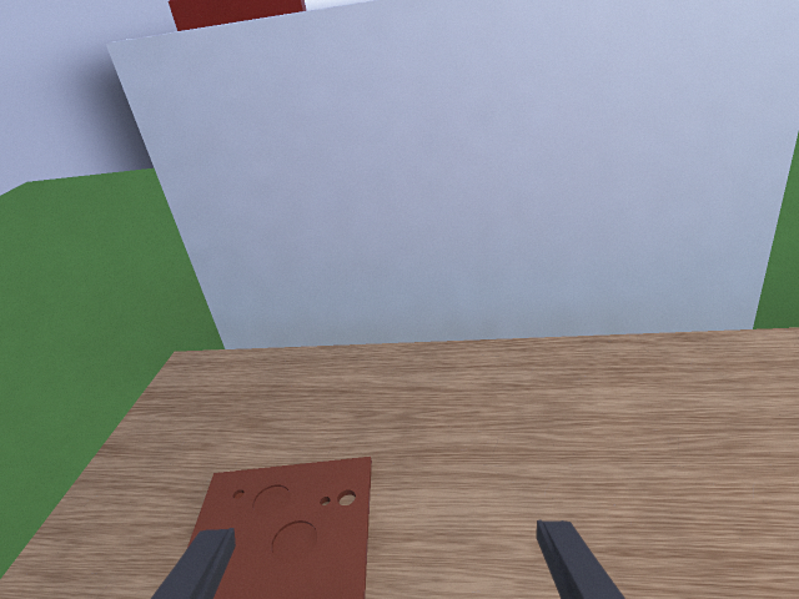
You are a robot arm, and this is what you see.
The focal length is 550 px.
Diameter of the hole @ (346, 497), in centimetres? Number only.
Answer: 2.2
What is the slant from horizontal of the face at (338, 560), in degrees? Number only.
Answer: 0
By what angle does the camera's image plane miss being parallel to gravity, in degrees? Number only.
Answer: 31
